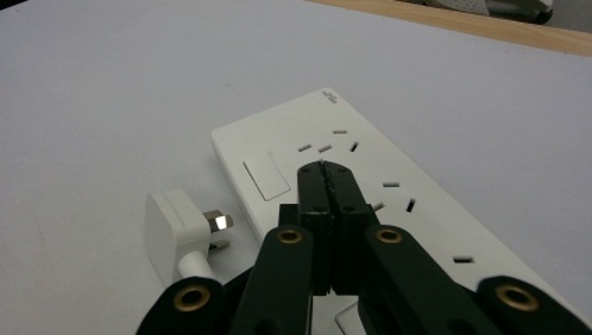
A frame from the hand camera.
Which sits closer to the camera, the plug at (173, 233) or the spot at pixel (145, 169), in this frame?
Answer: The plug at (173, 233).
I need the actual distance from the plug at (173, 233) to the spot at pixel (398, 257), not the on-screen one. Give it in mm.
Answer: 90 millimeters.
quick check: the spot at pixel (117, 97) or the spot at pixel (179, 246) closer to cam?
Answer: The spot at pixel (179, 246).
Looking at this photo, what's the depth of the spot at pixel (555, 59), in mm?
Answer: 247 millimeters.
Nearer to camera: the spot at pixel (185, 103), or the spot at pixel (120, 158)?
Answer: The spot at pixel (120, 158).
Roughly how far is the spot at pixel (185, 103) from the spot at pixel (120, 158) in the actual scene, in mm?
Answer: 64 millimeters.
